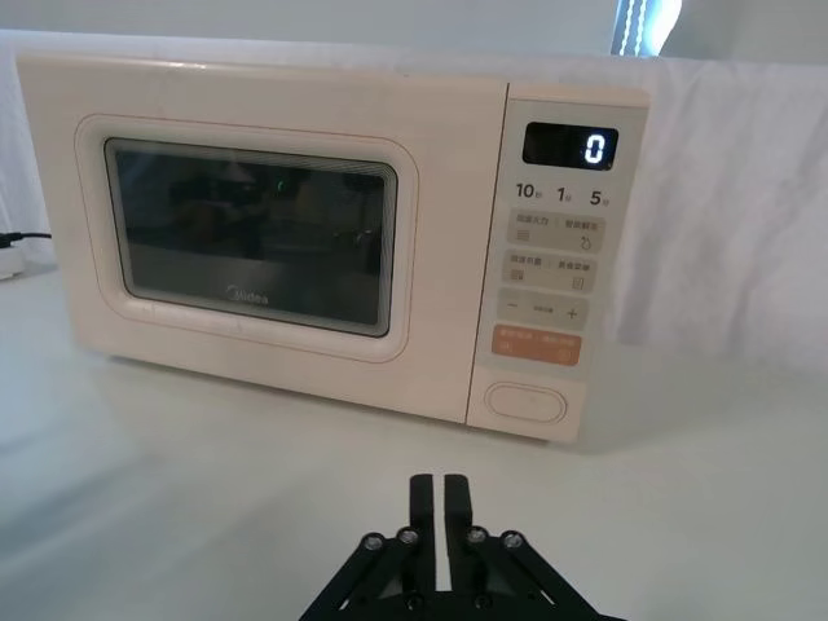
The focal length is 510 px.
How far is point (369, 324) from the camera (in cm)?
37.6
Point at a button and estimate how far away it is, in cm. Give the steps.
Position in the image: (507, 400)
Opposite edges: (485, 397), (566, 408)
Size in the image = sqrt((566 - 485)^2 + (408 - 397)^2) = 82 px
Physical size: about 5.7 cm
Distance = focal length * physical size / size in the image = 510 * 5.7 / 82 = 35.5 cm
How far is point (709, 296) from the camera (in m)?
0.609
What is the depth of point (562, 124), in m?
0.292
